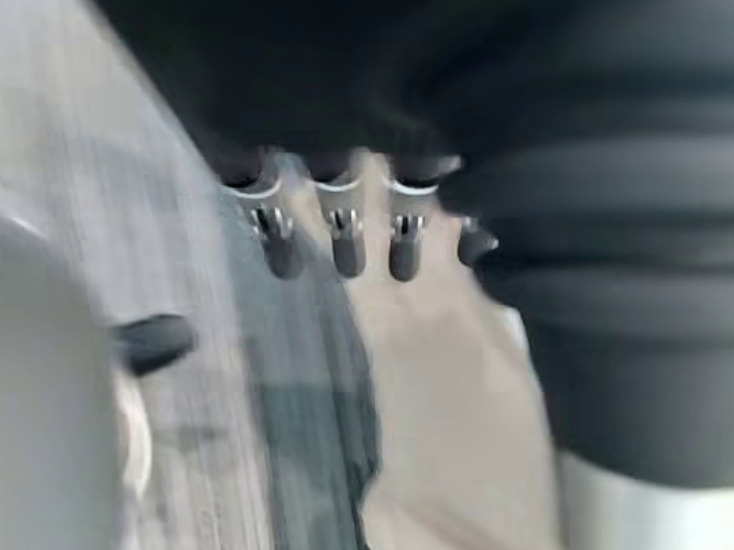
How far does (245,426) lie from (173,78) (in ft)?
1.795

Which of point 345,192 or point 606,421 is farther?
point 345,192

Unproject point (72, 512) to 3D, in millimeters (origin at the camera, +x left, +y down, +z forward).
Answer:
(111, 90, 150)

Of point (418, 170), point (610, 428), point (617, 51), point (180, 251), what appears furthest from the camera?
point (180, 251)

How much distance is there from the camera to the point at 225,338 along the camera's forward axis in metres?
0.548

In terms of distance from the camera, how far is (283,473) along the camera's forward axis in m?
0.564

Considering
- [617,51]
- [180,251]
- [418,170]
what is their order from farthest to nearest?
[180,251], [418,170], [617,51]

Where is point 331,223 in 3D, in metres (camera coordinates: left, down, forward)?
(0.013, -0.019, 0.153)

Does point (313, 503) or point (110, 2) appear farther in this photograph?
point (313, 503)

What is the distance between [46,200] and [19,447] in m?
0.448

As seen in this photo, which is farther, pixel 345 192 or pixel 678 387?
pixel 345 192

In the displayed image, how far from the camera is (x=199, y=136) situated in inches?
3.48

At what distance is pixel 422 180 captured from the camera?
128 millimetres

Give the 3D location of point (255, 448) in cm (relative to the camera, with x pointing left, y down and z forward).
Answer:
(15.3, 23.8, 55.1)

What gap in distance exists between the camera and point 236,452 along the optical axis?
0.539 metres

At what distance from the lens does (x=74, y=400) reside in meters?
0.158

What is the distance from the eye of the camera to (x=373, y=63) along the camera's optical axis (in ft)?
0.203

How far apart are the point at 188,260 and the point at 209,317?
8.0cm

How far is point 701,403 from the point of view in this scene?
6.2 centimetres

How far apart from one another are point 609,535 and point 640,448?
0.023 metres

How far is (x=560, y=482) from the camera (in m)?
0.087

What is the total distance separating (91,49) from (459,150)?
0.629 m

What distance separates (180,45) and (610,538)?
11.7cm
